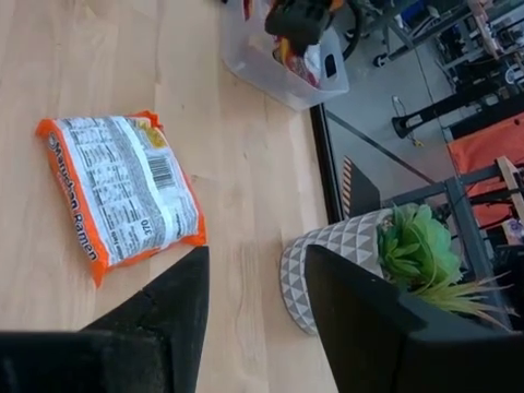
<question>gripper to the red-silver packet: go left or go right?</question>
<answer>Left</answer>
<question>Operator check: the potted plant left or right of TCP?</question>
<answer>Right</answer>
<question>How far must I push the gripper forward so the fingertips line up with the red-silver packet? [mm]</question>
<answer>166 millimetres</answer>
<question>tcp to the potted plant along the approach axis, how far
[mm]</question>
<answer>217 millimetres</answer>
